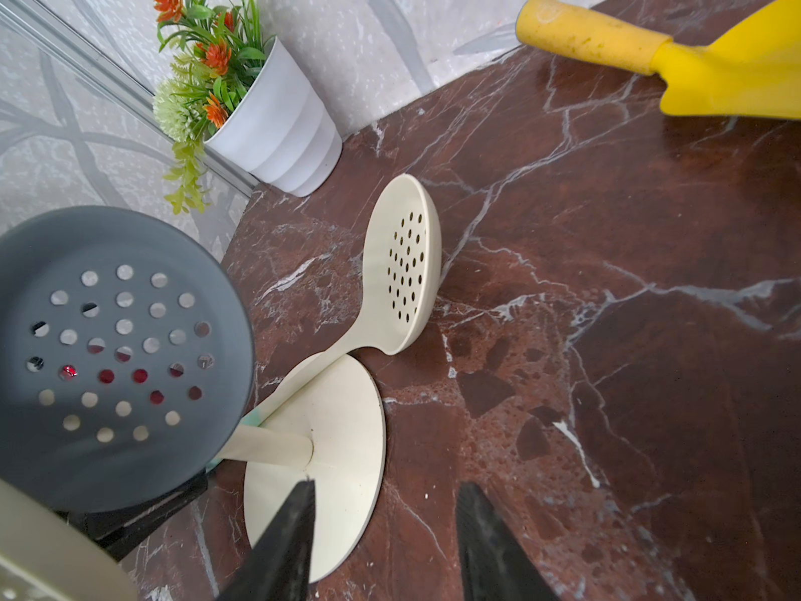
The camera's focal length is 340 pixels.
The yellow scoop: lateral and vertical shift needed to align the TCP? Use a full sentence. Before approaching the yellow scoop, the arm must first move 6.5 inches right and 4.3 inches up.
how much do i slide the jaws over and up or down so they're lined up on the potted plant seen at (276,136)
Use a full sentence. To center the potted plant on the tool axis, the gripper moves 4.4 inches left and 3.0 inches up.
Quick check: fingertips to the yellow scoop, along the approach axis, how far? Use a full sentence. The forward distance from the fingertips along the tool axis to the yellow scoop is 4.8 inches.
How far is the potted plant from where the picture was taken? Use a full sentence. The photo places the potted plant at a depth of 13.7 inches.
